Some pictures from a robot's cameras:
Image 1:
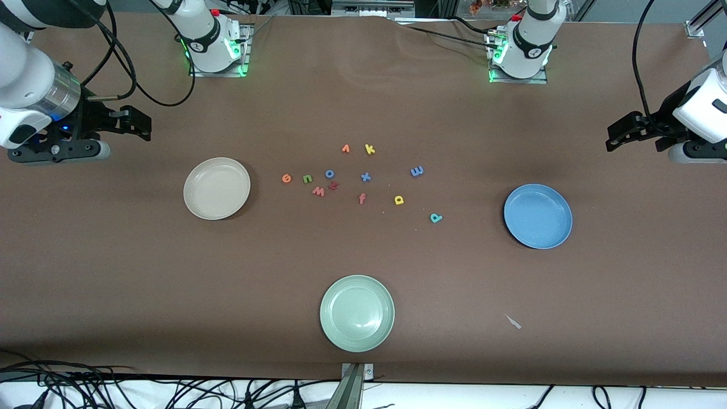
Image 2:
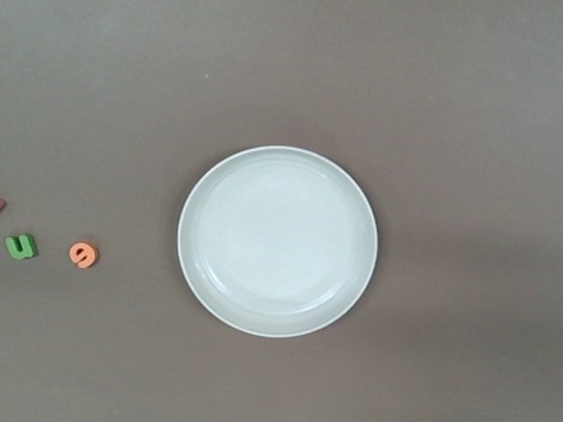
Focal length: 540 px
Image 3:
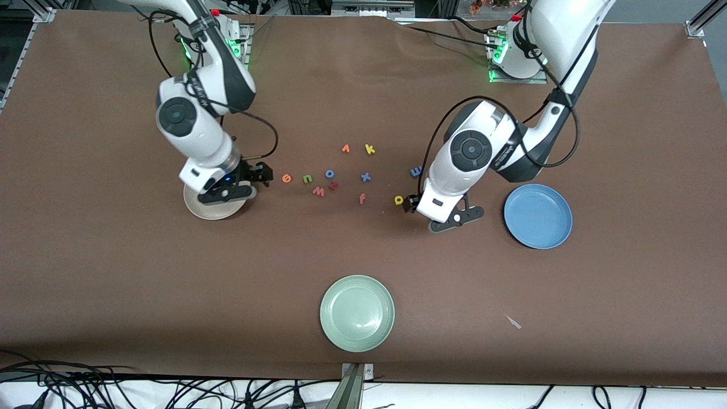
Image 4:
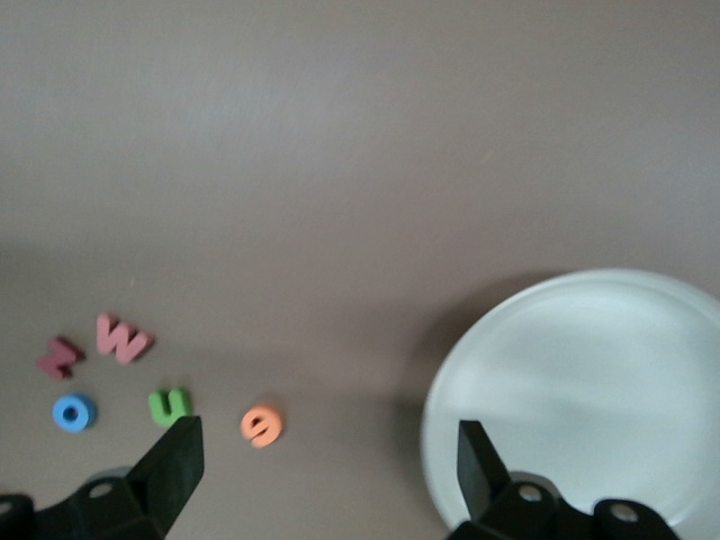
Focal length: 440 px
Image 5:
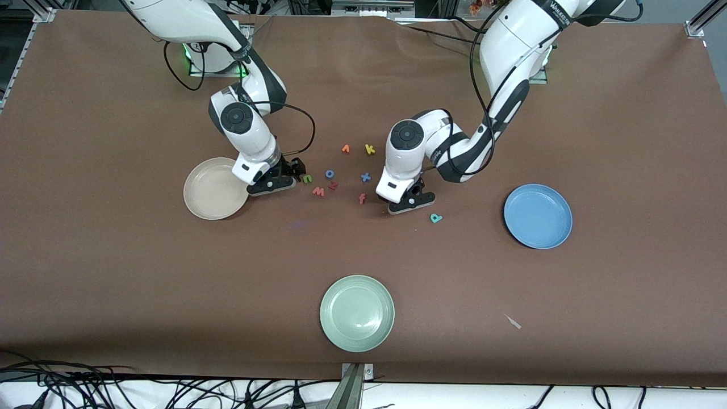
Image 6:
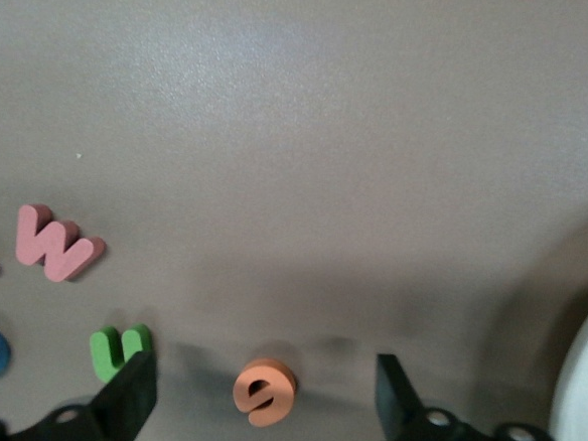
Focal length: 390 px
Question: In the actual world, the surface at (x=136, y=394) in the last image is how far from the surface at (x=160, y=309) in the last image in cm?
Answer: roughly 4.4 centimeters

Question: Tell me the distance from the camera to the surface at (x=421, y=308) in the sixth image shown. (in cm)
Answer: Close to 16.0 centimeters.

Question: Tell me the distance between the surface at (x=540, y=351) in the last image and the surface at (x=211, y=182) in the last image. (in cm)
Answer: They're about 15.1 centimeters apart.

